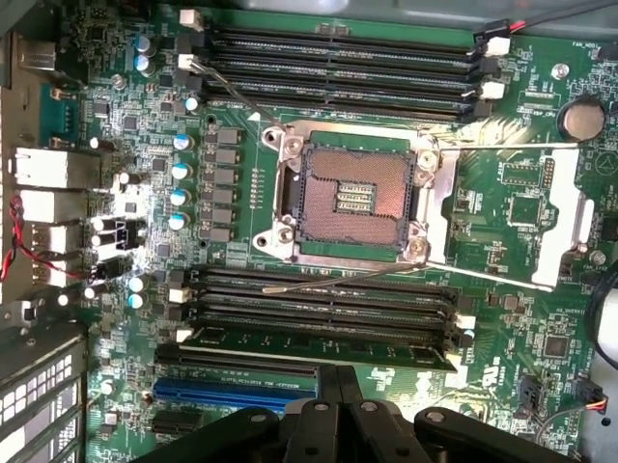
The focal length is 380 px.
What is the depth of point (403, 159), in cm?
19.9
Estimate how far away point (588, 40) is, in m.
0.192
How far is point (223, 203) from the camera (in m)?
0.203
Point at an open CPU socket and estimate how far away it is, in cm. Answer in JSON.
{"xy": [353, 192], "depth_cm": 20.4}
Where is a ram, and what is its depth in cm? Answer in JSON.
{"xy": [319, 340], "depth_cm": 20.3}
